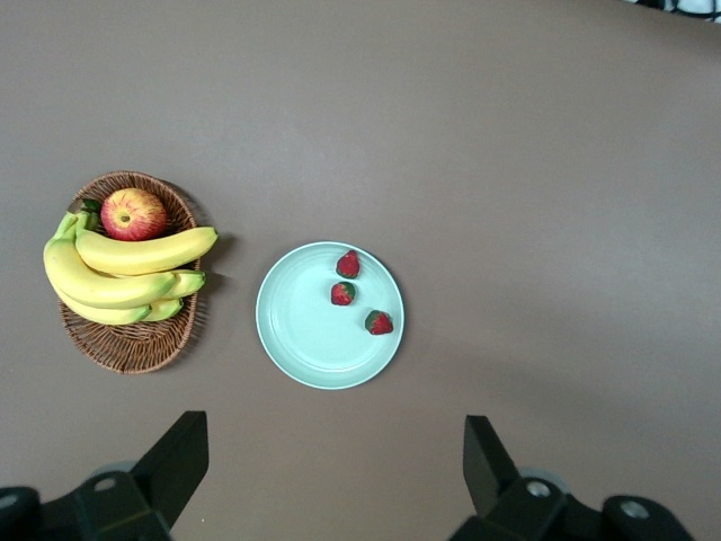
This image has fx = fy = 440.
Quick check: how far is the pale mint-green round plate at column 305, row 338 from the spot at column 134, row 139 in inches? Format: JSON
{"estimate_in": 14.6}
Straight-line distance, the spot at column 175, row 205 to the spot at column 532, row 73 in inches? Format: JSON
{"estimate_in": 19.4}
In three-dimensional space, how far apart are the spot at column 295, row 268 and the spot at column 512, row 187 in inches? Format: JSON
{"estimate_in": 12.0}
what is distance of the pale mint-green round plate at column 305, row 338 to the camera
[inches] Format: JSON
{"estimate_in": 23.9}
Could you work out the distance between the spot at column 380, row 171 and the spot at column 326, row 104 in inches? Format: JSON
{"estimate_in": 4.5}
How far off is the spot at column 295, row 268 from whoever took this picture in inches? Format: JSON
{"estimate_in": 23.5}
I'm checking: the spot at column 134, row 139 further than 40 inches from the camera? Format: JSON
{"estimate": false}
